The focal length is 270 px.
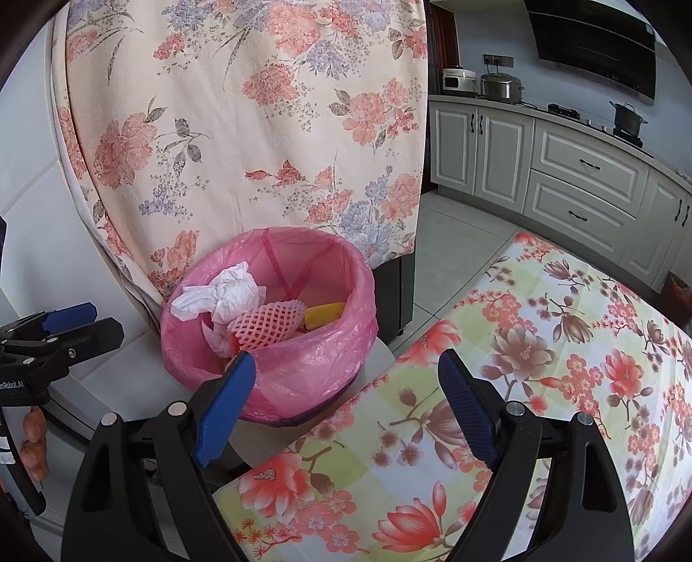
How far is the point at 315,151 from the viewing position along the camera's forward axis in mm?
405

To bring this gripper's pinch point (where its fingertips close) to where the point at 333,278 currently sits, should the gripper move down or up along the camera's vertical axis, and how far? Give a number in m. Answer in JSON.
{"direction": "up", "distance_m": 0.047}

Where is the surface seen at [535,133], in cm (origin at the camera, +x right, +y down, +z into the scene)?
(106.8, -86.4, 104.5)

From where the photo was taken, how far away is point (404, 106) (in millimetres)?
479

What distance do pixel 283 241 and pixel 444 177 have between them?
5.866ft

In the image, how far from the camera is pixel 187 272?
0.35 metres

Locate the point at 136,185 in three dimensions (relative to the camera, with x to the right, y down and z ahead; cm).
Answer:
(-26.8, -12.7, 24.1)

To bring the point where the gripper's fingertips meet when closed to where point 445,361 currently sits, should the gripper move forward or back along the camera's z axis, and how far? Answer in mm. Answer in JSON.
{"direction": "back", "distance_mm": 21}

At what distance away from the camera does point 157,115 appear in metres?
0.23

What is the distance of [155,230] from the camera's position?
282 millimetres

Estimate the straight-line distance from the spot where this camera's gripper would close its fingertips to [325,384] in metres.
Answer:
0.10

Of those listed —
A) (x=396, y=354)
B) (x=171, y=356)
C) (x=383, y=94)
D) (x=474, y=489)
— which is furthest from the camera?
(x=396, y=354)

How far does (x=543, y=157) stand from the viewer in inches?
42.96

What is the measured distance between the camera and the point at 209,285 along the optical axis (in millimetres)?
323

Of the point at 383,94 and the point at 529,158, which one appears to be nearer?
the point at 383,94

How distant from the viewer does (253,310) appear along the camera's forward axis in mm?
331

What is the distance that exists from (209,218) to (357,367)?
31.1 cm

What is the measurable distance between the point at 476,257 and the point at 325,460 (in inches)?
54.03

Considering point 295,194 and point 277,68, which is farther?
point 295,194

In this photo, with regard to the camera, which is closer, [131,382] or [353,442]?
[353,442]

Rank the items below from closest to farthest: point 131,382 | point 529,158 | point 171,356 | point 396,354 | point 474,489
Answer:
1. point 474,489
2. point 171,356
3. point 131,382
4. point 396,354
5. point 529,158

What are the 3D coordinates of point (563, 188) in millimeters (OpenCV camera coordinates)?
(1245, -562, 1080)

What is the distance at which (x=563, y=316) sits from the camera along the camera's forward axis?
26.4 centimetres

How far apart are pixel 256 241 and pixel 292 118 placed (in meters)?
0.20

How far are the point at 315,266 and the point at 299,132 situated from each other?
21.9 cm

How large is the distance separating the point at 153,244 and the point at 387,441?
14.34 inches

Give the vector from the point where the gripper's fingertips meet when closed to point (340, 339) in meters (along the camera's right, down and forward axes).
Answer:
(-0.007, 0.006, 0.082)
